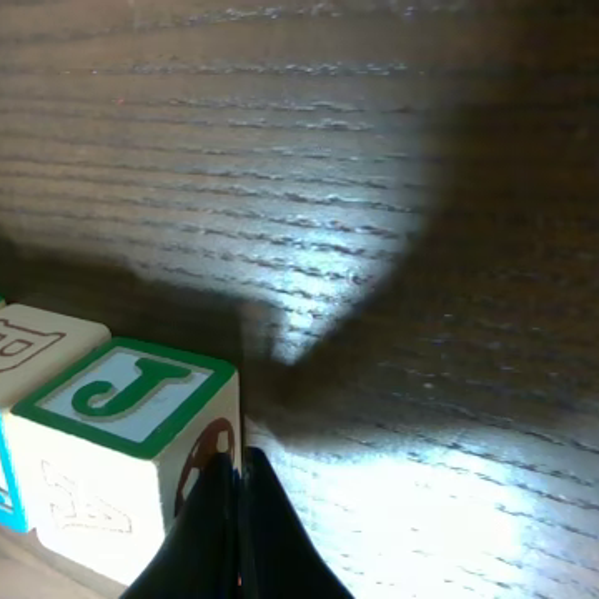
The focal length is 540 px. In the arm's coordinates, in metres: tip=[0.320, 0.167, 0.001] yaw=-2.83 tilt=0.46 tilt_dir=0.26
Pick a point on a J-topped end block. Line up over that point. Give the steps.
J-topped end block: at (115, 436)
Going straight down, the gripper lands at: (257, 449)
Offset right in the image ≈ -0.013 m
Offset up in the image ≈ 0.016 m
Image right, in the arm's axes = (cos(yaw), sin(yaw)) = (cos(-2.83), sin(-2.83)) = (-0.952, -0.307)
Image up, in the arm's axes = (-sin(yaw), cos(yaw)) = (0.307, -0.952)
Move = offset right × image right + offset up × image up = -0.013 × (-0.952, -0.307) + 0.016 × (0.307, -0.952) = (0.017, -0.011) m
Target = tip + move = (0.320, 0.167) + (0.017, -0.011) = (0.337, 0.156) m
Length of the move = √(0.017² + (-0.011)²) = 0.02025 m
Lined up to begin with (within 0.02 m)? 0.02025 ≥ 0.02, so no
